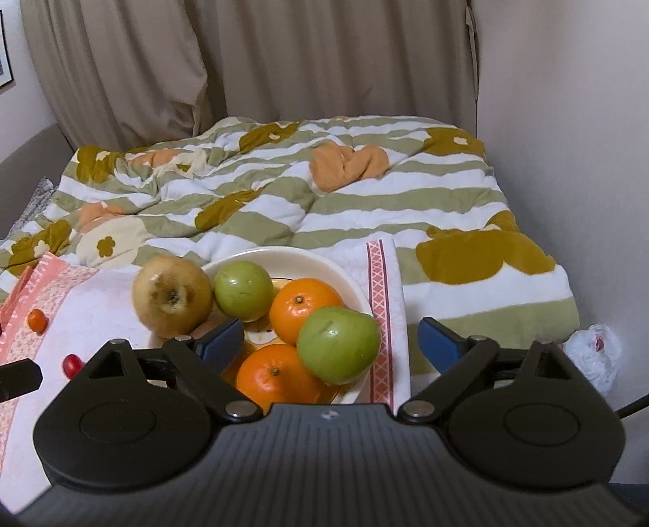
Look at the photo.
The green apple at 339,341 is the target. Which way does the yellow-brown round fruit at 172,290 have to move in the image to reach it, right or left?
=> right
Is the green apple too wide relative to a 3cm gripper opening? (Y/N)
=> Y
